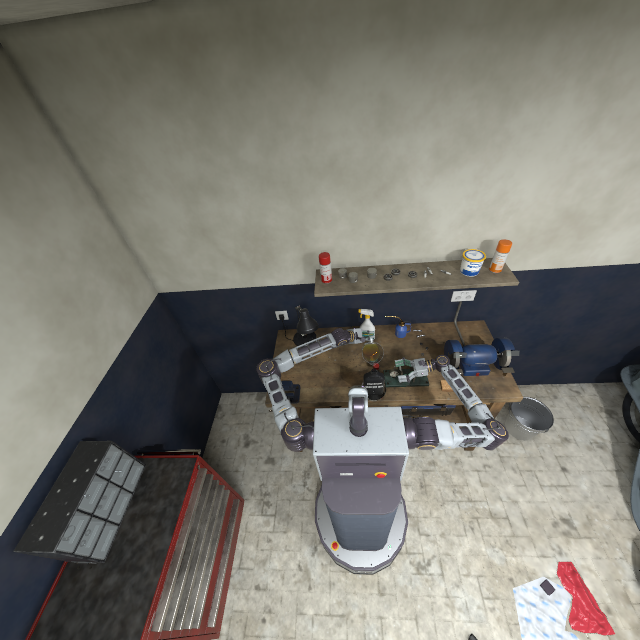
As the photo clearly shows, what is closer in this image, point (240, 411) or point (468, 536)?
point (468, 536)

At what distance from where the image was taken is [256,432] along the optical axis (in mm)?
2610

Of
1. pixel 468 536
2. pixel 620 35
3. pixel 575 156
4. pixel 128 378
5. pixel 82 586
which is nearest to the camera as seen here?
pixel 620 35

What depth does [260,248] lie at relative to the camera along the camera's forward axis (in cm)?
175.0

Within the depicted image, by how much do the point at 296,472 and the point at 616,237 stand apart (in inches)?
101.22

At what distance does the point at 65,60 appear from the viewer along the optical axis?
3.839ft

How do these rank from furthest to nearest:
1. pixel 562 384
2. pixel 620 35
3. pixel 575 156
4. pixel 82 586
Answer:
pixel 562 384 → pixel 575 156 → pixel 82 586 → pixel 620 35

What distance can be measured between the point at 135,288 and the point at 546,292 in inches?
102.43

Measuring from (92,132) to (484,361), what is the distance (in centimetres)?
229.6

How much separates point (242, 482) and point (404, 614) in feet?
4.380

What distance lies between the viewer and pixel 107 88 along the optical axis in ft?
4.034

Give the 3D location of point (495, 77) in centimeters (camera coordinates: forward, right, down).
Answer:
(116.6, 69.4, -95.8)

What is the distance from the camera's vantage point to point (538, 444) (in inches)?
90.78

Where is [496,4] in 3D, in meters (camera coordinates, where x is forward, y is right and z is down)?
(1.028, 0.615, -1.099)

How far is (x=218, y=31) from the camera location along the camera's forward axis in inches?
43.21

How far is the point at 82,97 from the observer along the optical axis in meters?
1.254

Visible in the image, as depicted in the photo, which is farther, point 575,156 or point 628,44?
point 575,156

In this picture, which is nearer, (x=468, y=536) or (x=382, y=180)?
(x=382, y=180)

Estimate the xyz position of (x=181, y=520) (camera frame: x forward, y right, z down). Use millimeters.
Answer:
(1350, -634, 917)

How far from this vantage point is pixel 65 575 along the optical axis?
1.239 meters

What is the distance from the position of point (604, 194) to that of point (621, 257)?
49.4 cm

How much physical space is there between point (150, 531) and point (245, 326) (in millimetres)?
1296

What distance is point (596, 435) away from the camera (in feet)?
7.576
